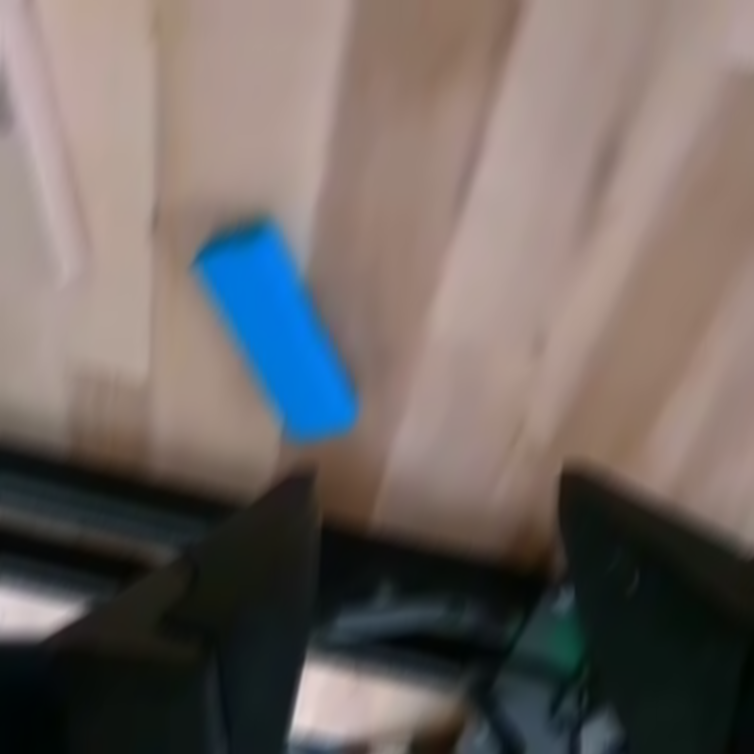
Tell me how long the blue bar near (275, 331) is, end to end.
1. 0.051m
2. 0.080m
2.
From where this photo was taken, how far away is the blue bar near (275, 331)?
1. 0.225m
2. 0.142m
1.
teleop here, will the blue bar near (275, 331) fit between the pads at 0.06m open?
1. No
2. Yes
2.
